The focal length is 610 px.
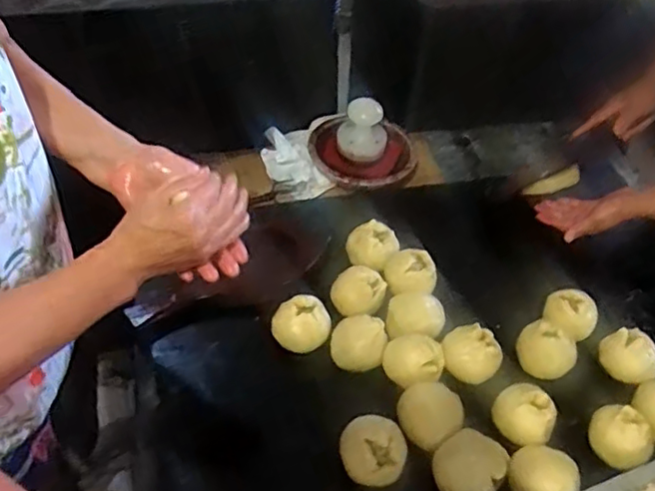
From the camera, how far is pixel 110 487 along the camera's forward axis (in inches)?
51.77

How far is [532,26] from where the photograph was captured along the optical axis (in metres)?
1.132

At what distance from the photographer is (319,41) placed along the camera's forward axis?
1.052m

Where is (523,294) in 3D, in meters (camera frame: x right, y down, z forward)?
(0.307, 0.077, 0.938)

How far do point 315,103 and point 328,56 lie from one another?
0.088m

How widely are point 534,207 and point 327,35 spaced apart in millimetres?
460

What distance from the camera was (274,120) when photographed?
1111mm

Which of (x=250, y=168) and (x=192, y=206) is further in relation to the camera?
(x=250, y=168)

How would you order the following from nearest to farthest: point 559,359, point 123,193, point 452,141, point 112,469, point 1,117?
point 1,117 < point 123,193 < point 559,359 < point 452,141 < point 112,469

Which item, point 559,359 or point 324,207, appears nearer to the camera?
point 559,359

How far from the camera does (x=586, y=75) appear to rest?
1.161m

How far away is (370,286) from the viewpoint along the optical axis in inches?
32.93

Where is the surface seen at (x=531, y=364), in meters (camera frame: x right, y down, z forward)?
(0.266, 0.156, 0.780)

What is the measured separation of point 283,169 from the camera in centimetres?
105.6

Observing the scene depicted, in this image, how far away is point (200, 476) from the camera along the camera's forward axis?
0.747 m

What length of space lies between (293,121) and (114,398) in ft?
3.033

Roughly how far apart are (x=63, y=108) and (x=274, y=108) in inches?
19.75

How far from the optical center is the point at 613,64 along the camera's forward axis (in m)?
1.143

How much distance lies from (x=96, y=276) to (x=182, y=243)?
0.078 metres

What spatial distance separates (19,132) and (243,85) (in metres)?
0.538

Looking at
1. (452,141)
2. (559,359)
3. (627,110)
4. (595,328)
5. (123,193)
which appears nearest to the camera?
(123,193)

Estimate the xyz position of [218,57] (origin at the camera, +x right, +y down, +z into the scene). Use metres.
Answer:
(-0.179, -0.310, 1.020)

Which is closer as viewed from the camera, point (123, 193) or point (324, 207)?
point (123, 193)
